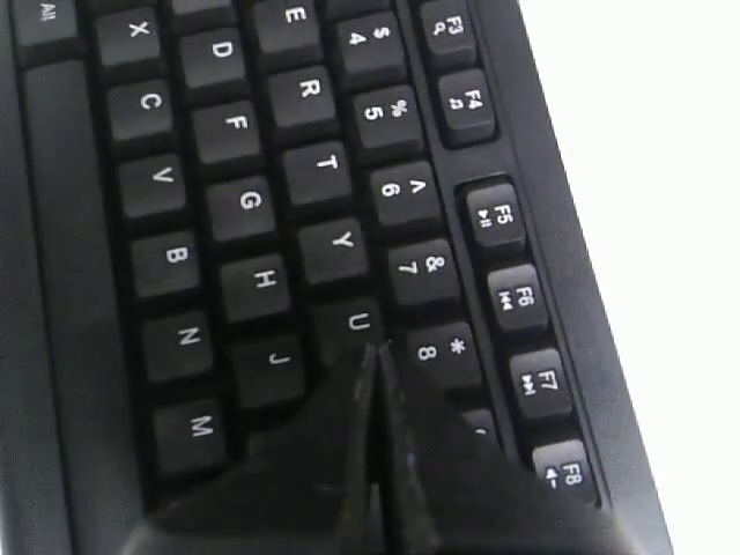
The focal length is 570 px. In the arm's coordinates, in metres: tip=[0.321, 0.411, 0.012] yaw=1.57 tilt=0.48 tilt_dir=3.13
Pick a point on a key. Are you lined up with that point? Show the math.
Key: pixel (178, 352)
Going straight down, the gripper lands at: (376, 411)
Offset right in the image ≈ -0.043 m
Offset up in the image ≈ 0.012 m
Image right, in the arm's axes = (cos(yaw), sin(yaw)) = (cos(1.57), sin(1.57)) = (0.001, 1.000)
Image up, in the arm's axes = (-sin(yaw), cos(yaw)) = (-1.000, 0.001)
Move = offset right × image right + offset up × image up = -0.043 × (0.001, 1.000) + 0.012 × (-1.000, 0.001) = (-0.012, -0.043) m
Goal = tip + move = (0.321, 0.411) + (-0.012, -0.043) = (0.309, 0.368) m
Distance to move = √((-0.012)² + (-0.043)²) = 0.045 m
Lined up (within 0.02 m)? 0.045 ≥ 0.02, so no
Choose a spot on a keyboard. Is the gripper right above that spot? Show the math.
Keyboard: pixel (263, 187)
Going straight down, the gripper lands at: (376, 411)
Offset right in the image ≈ -0.027 m
Offset up in the image ≈ 0.050 m
Image right, in the arm's axes = (cos(yaw), sin(yaw)) = (cos(1.57), sin(1.57)) = (0.001, 1.000)
Image up, in the arm's axes = (-sin(yaw), cos(yaw)) = (-1.000, 0.001)
Move = offset right × image right + offset up × image up = -0.027 × (0.001, 1.000) + 0.050 × (-1.000, 0.001) = (-0.050, -0.027) m
Goal = tip + move = (0.321, 0.411) + (-0.050, -0.027) = (0.271, 0.384) m
Distance to move = √((-0.050)² + (-0.027)²) = 0.057 m
Lined up (within 0.02 m)? 0.057 ≥ 0.02, so no
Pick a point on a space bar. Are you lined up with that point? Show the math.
Space bar: pixel (104, 494)
Going straight down, the gripper lands at: (376, 411)
Offset right in the image ≈ -0.057 m
Offset up in the image ≈ -0.018 m
Image right, in the arm's axes = (cos(yaw), sin(yaw)) = (cos(1.57), sin(1.57)) = (0.001, 1.000)
Image up, in the arm's axes = (-sin(yaw), cos(yaw)) = (-1.000, 0.001)
Move = offset right × image right + offset up × image up = -0.057 × (0.001, 1.000) + (-0.018) × (-1.000, 0.001) = (0.018, -0.057) m
Goal = tip + move = (0.321, 0.411) + (0.018, -0.057) = (0.339, 0.354) m
Distance to move = √(0.018² + (-0.057)²) = 0.060 m
Lined up (within 0.02 m)? 0.060 ≥ 0.02, so no
